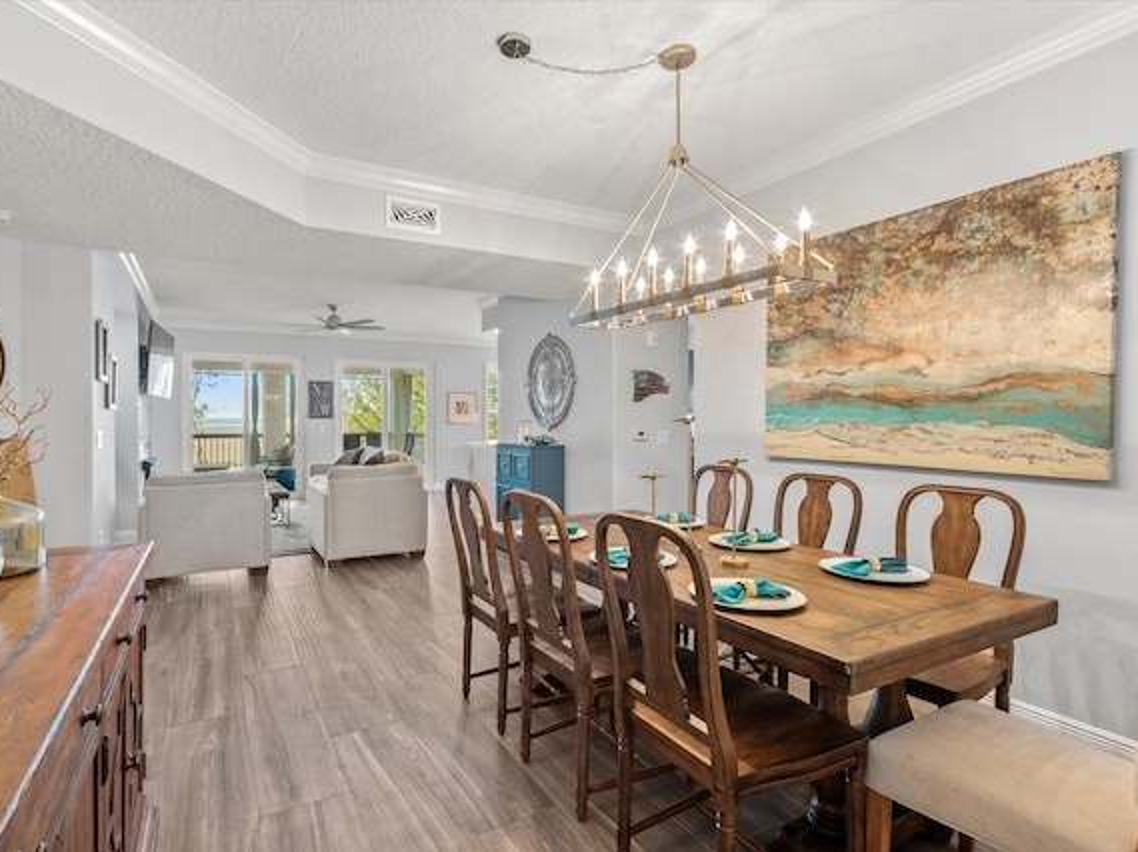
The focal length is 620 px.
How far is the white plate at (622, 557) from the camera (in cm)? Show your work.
Opposite edges: (588, 558), (677, 558)
Actual span ≈ 30.8 cm
Apparent span = 677 - 588 = 89 px
Depth = focal length * actual span / apparent span = 620 * 30.8 / 89 = 214.6 cm
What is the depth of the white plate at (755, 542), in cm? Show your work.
Opposite edges: (708, 540), (788, 540)
Actual span ≈ 33.1 cm
Apparent span = 788 - 708 = 80 px
Depth = focal length * actual span / apparent span = 620 * 33.1 / 80 = 256.5 cm
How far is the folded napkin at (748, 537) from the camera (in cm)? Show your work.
Opposite edges: (725, 540), (779, 534)
Actual span ≈ 22.8 cm
Apparent span = sqrt((779 - 725)^2 + (540 - 534)^2) = 54 px
Depth = focal length * actual span / apparent span = 620 * 22.8 / 54 = 261.8 cm
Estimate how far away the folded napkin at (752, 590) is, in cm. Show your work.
Opposite edges: (712, 592), (793, 592)
Actual span ≈ 24.0 cm
Apparent span = 793 - 712 = 81 px
Depth = focal length * actual span / apparent span = 620 * 24.0 / 81 = 183.7 cm
